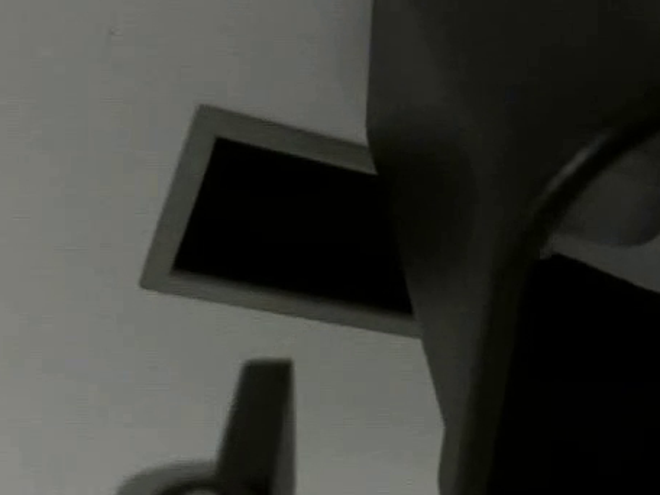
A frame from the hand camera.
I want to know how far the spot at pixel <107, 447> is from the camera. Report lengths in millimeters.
The distance between the lens and the spot at pixel <107, 447> is 397 mm.
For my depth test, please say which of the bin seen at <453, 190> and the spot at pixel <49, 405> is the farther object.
Comparing the spot at pixel <49, 405> and the bin seen at <453, 190>, the more distant object is the spot at pixel <49, 405>.
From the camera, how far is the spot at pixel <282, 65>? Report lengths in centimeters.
The spot at pixel <282, 65> lies at roughly 31.1 cm from the camera.
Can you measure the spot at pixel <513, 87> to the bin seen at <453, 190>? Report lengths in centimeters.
The distance separating the spot at pixel <513, 87> and the bin seen at <453, 190> is roughly 2.9 cm.
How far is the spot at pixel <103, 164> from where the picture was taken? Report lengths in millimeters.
From the viewpoint of this photo, the spot at pixel <103, 164> is 322 mm away.
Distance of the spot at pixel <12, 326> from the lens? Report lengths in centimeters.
From where the picture was taken, the spot at pixel <12, 326> is about 35.5 cm away.
